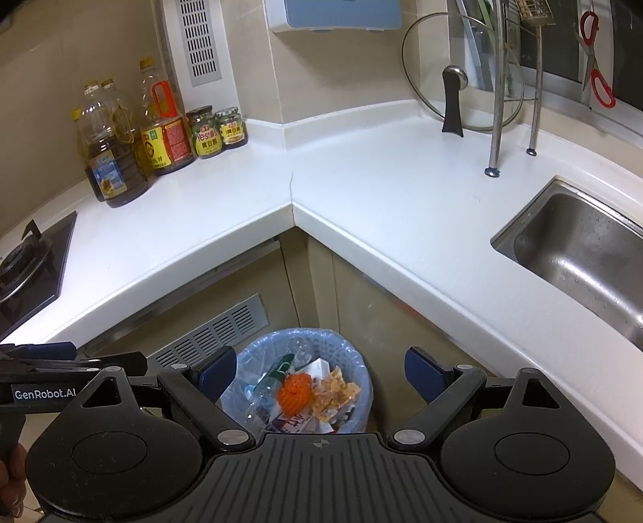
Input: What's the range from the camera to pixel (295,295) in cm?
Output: Roughly 54.6 cm
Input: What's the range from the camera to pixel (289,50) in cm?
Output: Roughly 46.3 cm
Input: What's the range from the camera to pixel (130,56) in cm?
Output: Roughly 50.1 cm
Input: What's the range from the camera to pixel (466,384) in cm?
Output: Roughly 7.6 cm
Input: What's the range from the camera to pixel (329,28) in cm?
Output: Roughly 40.8 cm
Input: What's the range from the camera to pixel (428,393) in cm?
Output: Roughly 10.1 cm
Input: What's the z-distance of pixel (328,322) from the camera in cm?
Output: Roughly 58.7 cm
